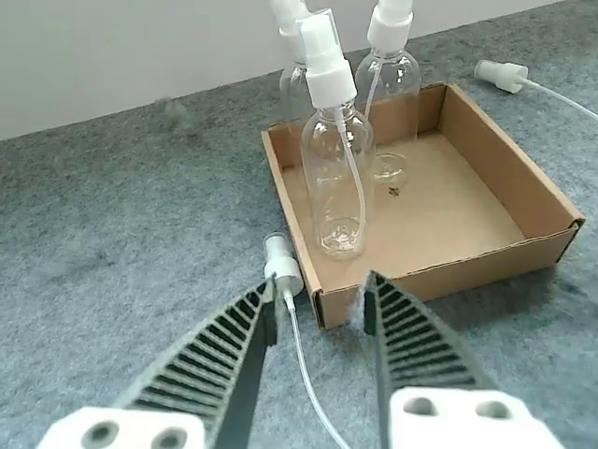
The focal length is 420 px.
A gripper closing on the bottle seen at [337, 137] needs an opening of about 38 mm.
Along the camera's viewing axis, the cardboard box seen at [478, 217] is 281 mm out.
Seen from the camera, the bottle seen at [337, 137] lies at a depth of 218 mm.
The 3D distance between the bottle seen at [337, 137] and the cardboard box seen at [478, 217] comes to 125 mm.
